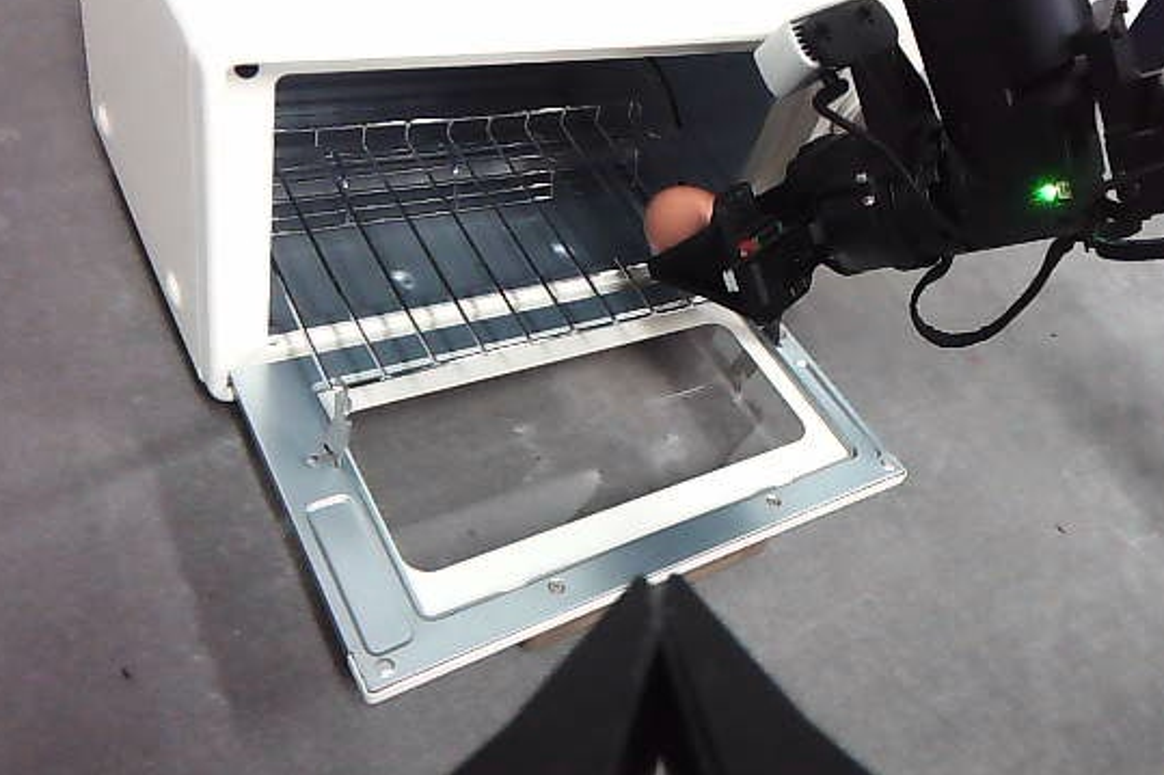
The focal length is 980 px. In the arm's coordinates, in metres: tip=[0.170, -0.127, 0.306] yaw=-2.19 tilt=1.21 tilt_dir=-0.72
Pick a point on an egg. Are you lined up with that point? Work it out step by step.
Egg: pixel (681, 214)
Spot straight below the gripper: below the image
Error right in the image ≈ 0.057 m
Error up in the image ≈ 0.363 m
Image right, in the arm's axes = (cos(yaw), sin(yaw)) = (cos(-2.19), sin(-2.19)) = (-0.580, -0.814)
Image up, in the arm's axes = (-sin(yaw), cos(yaw)) = (0.814, -0.580)
Move = error right × image right + error up × image up = 0.057 × (-0.580, -0.814) + 0.363 × (0.814, -0.580) = (0.262, -0.257) m
Goal = tip + move = (0.170, -0.127) + (0.262, -0.257) = (0.432, -0.384) m
Distance to move = √(0.262² + (-0.257)²) = 0.367 m
Lined up (within 0.02 m)? 0.367 ≥ 0.02, so no
